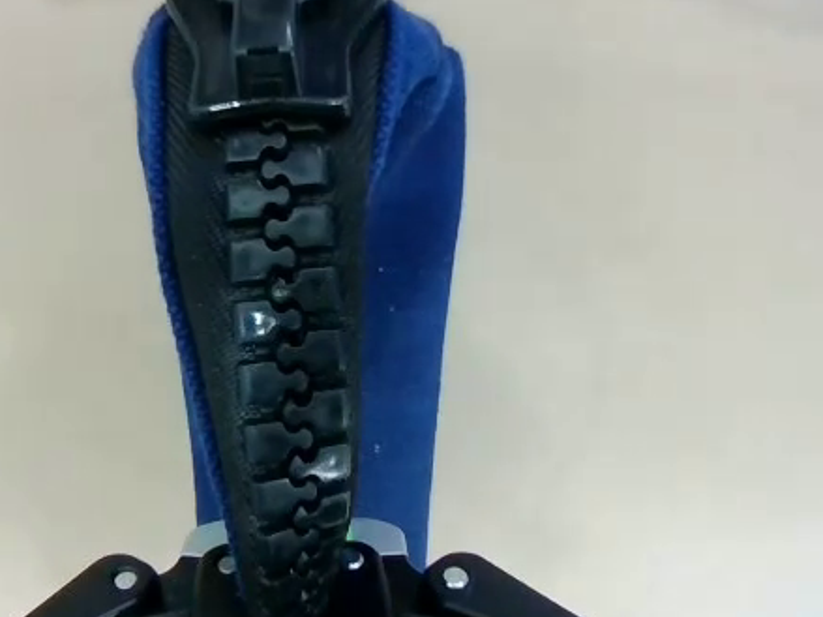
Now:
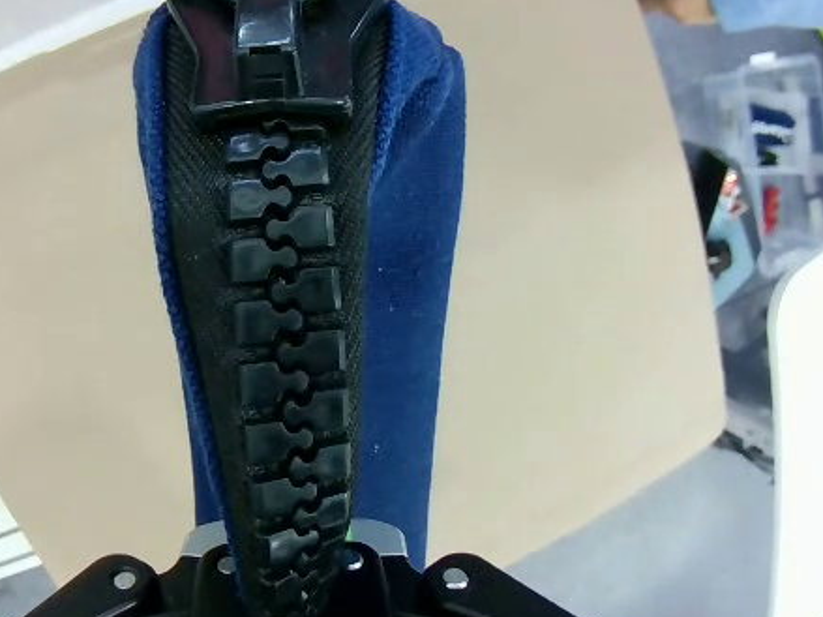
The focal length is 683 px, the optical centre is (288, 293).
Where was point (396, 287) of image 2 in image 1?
moved
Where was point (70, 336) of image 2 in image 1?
[82, 383]
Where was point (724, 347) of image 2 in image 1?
hidden
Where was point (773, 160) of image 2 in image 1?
out of view
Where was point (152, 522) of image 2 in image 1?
out of view
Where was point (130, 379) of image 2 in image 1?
[149, 472]
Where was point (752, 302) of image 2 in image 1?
hidden
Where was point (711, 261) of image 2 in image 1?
hidden
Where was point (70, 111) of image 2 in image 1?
hidden
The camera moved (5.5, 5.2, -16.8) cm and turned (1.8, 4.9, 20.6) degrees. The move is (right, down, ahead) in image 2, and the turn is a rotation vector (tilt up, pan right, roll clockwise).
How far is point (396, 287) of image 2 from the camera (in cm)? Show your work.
Same point in image 1: it moved, so can't triangulate
Estimated depth ≈ 13.6 cm
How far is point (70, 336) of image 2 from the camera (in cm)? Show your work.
Same point in image 1: (82, 383)
Lens distortion: small
With the camera's turn undone = (82, 383) rotated by (-1.8, -4.9, -20.6) degrees = (67, 487)
Parallax in y = 487 - 336 = 151 px
Pixels from centre = 487 - 293 = 194 px
Depth = (focal length · move down - pixels from centre · move ahead) / parallax = (683 · 5.2 - 194 · (-16.8)) / 151 = (3551.6 - (-3259.2)) / 151 = 6810.8 / 151 = 45.1 cm
